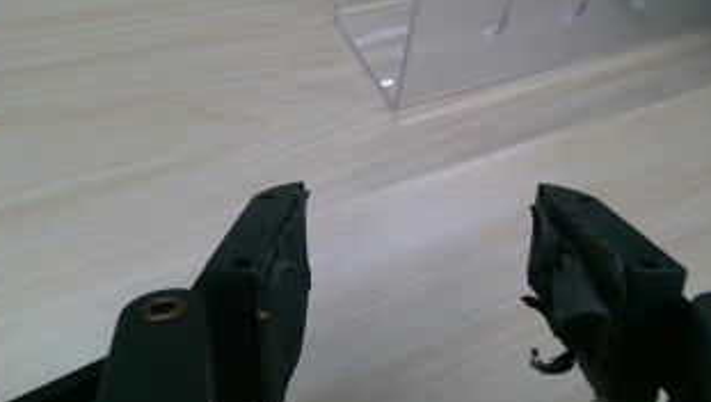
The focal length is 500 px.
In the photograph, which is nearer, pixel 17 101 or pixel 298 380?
pixel 298 380

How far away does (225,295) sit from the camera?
0.07 metres

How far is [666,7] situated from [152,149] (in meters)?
0.23

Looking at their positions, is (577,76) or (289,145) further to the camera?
(577,76)

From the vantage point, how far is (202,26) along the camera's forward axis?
0.728ft

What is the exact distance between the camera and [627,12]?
20.6 centimetres

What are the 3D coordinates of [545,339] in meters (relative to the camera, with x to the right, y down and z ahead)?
(0.059, 0.043, 0.150)

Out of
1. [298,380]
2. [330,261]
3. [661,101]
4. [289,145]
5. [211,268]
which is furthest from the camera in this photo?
[661,101]

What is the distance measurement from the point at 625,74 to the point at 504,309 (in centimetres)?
14.1

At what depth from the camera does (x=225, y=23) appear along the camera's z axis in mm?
224

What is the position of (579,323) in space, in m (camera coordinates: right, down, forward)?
(0.037, 0.020, 0.079)

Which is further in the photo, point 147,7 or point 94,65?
point 147,7

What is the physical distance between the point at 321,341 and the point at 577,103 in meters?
0.15

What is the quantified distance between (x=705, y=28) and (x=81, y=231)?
0.30 m

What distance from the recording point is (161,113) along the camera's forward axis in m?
0.19

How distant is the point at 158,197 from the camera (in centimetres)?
17.0

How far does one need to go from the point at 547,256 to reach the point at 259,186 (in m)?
0.11

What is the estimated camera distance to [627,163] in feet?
0.63

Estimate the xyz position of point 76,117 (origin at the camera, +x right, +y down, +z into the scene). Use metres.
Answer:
(-0.103, -0.031, 0.188)

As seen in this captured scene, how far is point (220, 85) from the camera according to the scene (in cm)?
20.2

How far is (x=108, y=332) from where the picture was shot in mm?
144

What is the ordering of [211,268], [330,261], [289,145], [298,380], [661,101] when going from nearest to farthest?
[211,268] → [298,380] → [330,261] → [289,145] → [661,101]

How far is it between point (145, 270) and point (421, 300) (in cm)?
8.6
